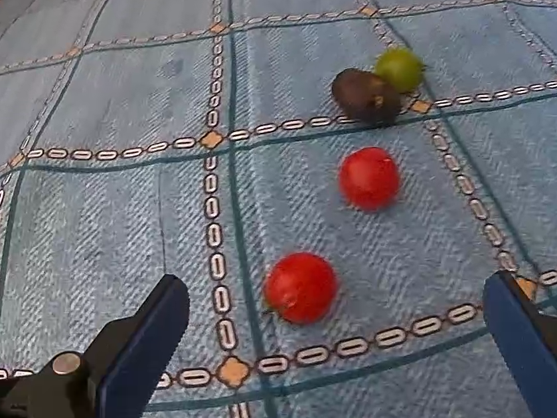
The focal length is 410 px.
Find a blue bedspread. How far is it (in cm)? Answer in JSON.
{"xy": [124, 123], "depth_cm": 22.6}
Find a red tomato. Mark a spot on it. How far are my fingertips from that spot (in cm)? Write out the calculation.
Where the fingertips would meet: at (334, 270), depth: about 13.1 cm
Red tomato: at (301, 282), depth: about 14.4 cm
Forward = object depth - fingertip depth = 14.4 - 13.1 = 1.3 cm
Right of the fingertips: about -1.2 cm
Down from the fingertips: about 0.9 cm
Straight-line distance = sqrt(forward^2 + right^2 + down^2) = sqrt(1.3^2 + (-1.2)^2 + 0.9^2) = 2.0 cm
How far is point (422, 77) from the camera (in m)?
0.250
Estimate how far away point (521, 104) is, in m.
0.251
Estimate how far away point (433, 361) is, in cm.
14.2
